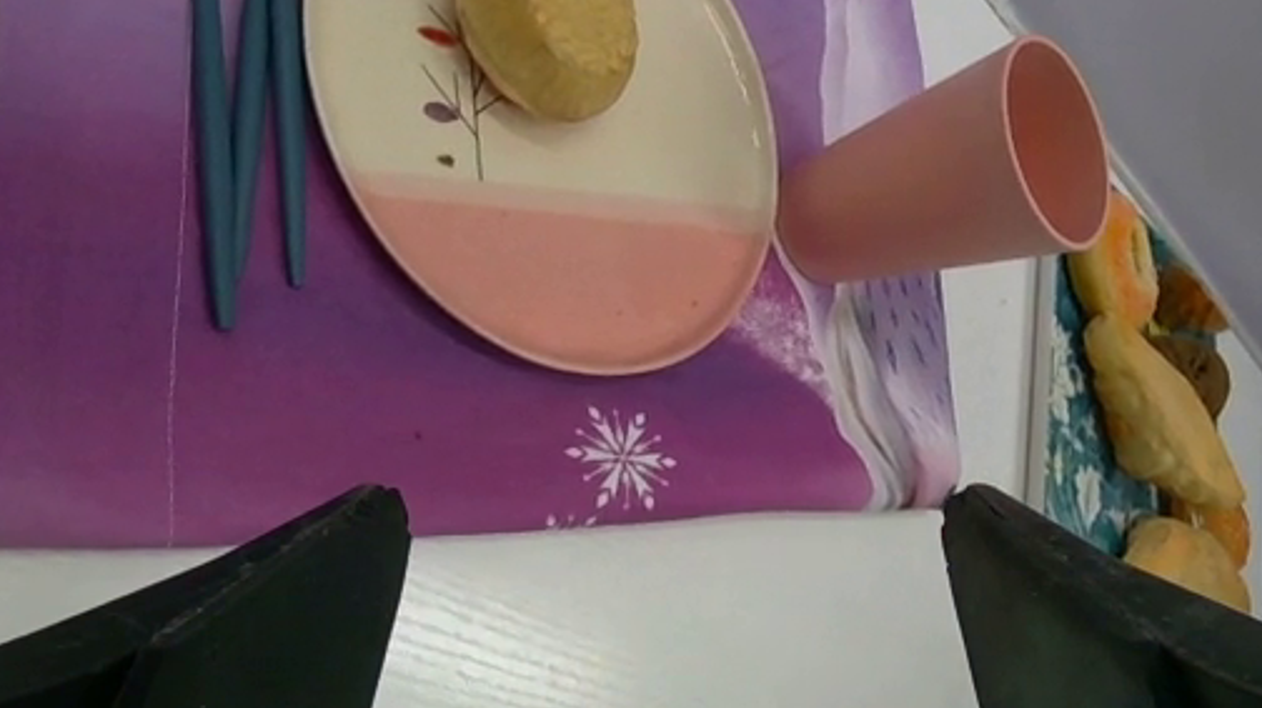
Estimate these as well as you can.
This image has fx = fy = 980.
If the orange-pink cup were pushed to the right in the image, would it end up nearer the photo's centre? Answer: no
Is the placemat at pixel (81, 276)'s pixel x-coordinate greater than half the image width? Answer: no
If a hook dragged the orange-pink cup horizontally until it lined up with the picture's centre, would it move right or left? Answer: left
